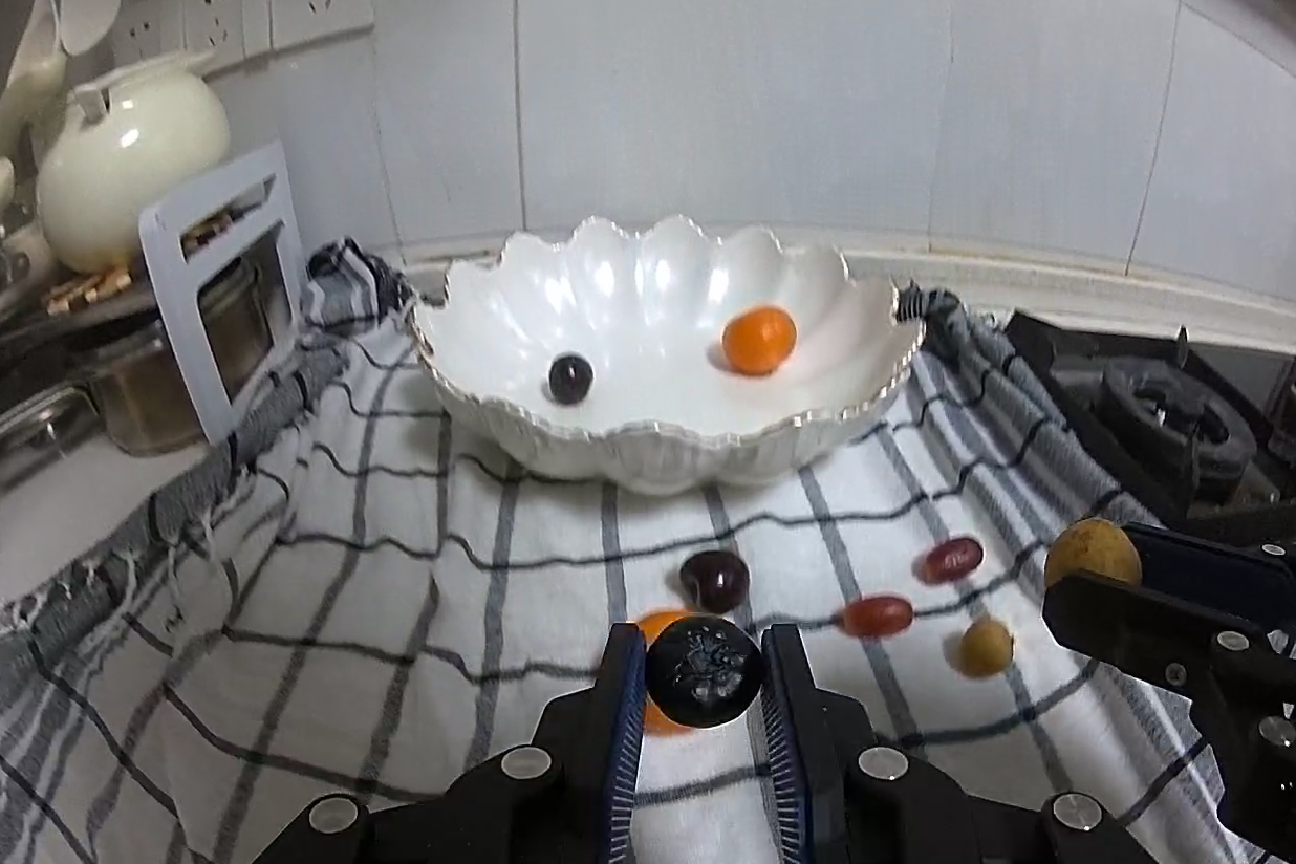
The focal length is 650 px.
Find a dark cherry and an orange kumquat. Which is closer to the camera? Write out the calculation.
Dark cherry: at (712, 581), depth ≈ 25.5 cm
Orange kumquat: at (758, 340), depth ≈ 38.2 cm
Comparison: 25.5 < 38.2
Closer to the camera: dark cherry
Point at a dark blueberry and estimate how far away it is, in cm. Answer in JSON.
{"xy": [704, 672], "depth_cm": 11.5}
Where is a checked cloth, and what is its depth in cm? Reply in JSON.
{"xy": [343, 635], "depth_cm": 24.2}
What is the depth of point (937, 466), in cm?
34.9
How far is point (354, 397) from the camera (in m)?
0.376
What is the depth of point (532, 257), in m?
0.419
